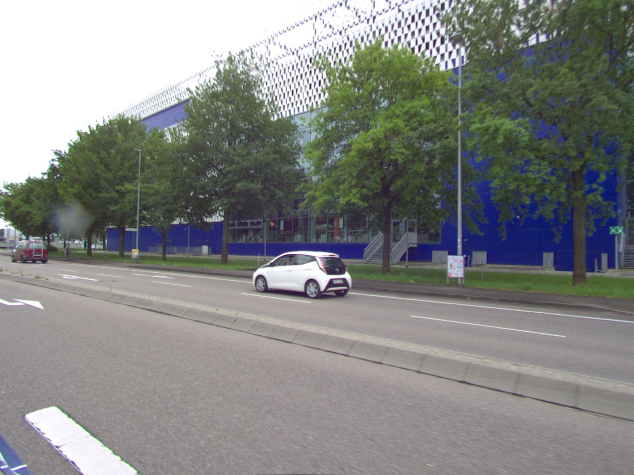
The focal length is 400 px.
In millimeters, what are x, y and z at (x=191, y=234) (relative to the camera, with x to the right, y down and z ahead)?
(-19740, -530, 61291)

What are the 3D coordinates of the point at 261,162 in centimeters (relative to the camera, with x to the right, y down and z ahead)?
(-413, -537, 2911)

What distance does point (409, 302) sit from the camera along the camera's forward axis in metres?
12.1

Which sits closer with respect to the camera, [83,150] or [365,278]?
[365,278]

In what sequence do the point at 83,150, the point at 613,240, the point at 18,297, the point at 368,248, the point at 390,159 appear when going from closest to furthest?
the point at 18,297 < the point at 390,159 < the point at 613,240 < the point at 368,248 < the point at 83,150

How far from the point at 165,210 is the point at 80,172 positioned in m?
11.4

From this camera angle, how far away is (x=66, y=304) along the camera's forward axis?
370 inches

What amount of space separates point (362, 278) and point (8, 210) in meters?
72.0

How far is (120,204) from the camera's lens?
4068 cm

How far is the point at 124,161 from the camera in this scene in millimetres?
43059

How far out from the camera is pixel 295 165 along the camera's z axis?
97.3 feet

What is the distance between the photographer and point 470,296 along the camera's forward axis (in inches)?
544

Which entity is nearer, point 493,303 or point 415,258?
point 493,303

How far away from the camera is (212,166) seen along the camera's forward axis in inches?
1238

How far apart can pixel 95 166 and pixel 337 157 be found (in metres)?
29.3

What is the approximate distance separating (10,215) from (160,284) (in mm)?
60700

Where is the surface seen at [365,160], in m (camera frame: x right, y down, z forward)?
(2.50, -3.86, 20.44)

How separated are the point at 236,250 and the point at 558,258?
37.5 meters

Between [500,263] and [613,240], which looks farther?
[500,263]

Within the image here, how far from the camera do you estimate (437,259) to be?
33.3 meters

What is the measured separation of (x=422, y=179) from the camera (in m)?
18.8

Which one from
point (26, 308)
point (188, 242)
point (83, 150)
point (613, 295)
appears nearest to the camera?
point (26, 308)

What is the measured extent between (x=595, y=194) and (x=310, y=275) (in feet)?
47.4
